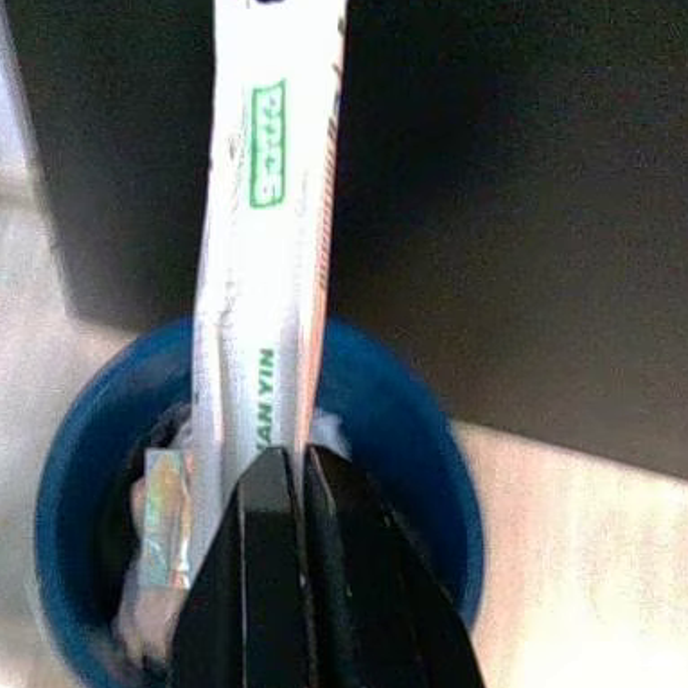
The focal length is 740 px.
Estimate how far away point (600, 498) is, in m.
0.758
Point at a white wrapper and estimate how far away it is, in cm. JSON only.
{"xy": [263, 275], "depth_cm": 12.4}
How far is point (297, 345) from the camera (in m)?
0.121
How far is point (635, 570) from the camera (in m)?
0.742
